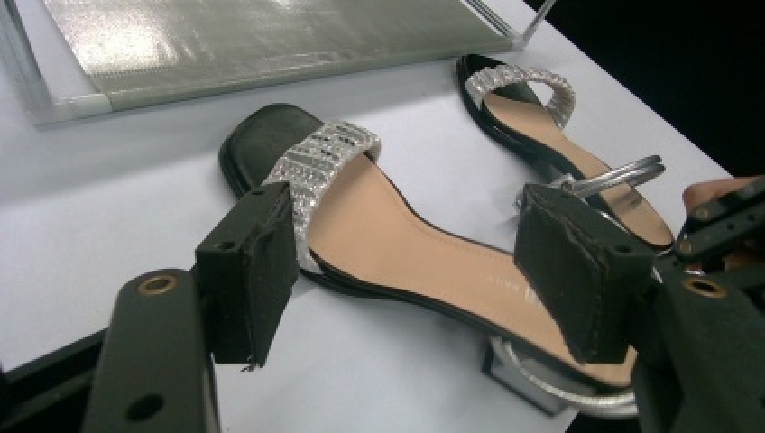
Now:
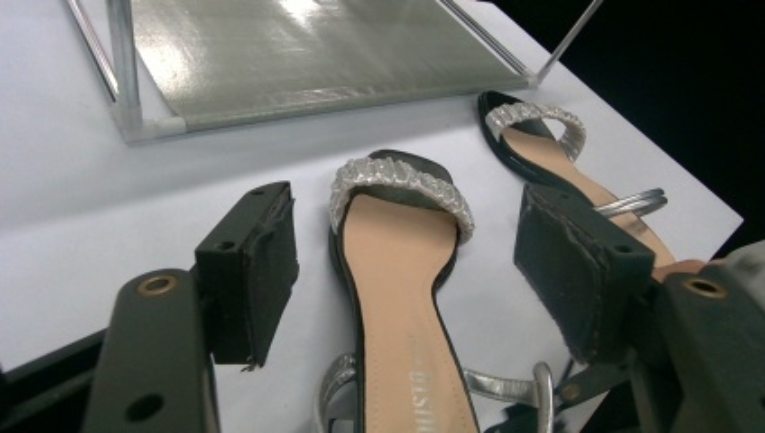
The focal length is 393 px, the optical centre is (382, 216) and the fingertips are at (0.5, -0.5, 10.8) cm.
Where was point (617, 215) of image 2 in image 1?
[611, 187]
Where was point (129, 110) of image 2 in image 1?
[27, 87]
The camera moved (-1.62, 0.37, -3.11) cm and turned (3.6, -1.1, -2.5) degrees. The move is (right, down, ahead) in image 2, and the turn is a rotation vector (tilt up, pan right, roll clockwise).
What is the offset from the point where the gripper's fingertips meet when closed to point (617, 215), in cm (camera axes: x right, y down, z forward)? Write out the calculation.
In image 1: (611, 187)
Lens distortion: small
Without the rotation = (611, 187) rotated by (-3.6, 1.1, 2.5) degrees = (621, 222)
Shift in y = 222 - 215 = 7 px, too small to triangulate
Estimated depth ≈ 29.5 cm
Right of the camera ≈ 17.8 cm
Down from the camera ≈ -0.1 cm
From the fingertips = (right, down, depth) - fingertips = (17.8, -0.1, 29.5) - (0.5, -0.5, 10.8) = (17.3, 0.4, 18.7) cm
Would the fingertips close on that exact spot? no
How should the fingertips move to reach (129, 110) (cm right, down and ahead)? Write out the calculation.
In image 1: (27, 87)
Lens distortion: small
Without the rotation = (27, 87) rotated by (-3.6, 1.1, 2.5) degrees = (52, 101)
Shift in x = 52 - 129 = -77 px
Pixels from centre = 52 - 382 = -330 px
Depth = (focal length × move right - pixels from centre × move ahead) / shift = (393 × (-1.62) - (-330) × (-3.11)) / (-77) = (-636.66 - 1026.3) / (-77) = -1662.96 / (-77) = 21.6 cm
Right of the camera ≈ -14.1 cm
Down from the camera ≈ -5.9 cm
From the fingertips = (right, down, depth) - fingertips = (-14.1, -5.9, 21.6) - (0.5, -0.5, 10.8) = (-14.6, -5.4, 10.8) cm
Would the fingertips close on that exact spot? no
